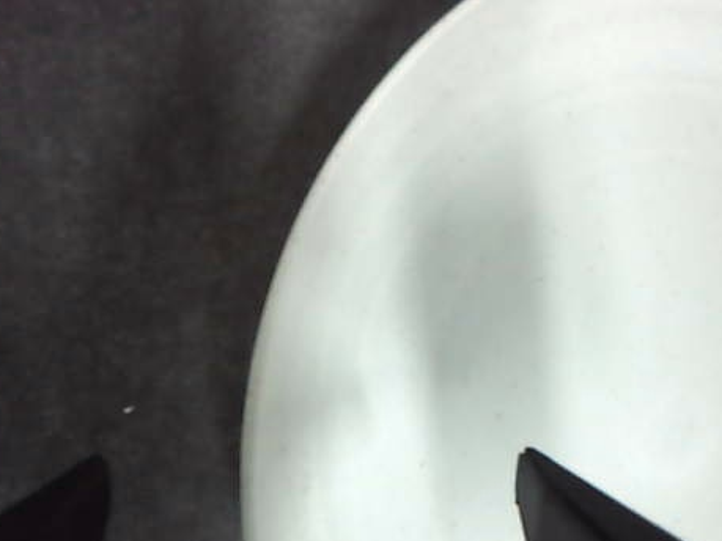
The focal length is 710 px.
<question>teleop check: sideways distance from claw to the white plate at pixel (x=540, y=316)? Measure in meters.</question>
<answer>0.047 m to the right</answer>
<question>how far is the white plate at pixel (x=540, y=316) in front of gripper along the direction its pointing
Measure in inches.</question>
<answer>1.4 in</answer>
